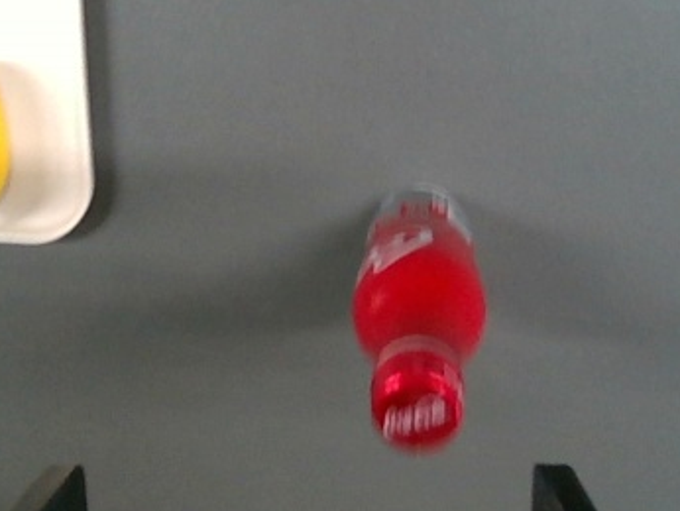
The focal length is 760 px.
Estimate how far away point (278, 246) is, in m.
0.386
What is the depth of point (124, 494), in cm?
42.7
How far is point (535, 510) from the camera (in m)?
0.130
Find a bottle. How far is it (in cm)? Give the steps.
Location: (421, 287)
Endpoints: (352, 317), (484, 317)
Size in pixels = 484 - 352 = 132 px
Physical size ≈ 4.5 cm
Depth = focal length · physical size / size in pixels = 760 · 4.5 / 132 = 25.9 cm
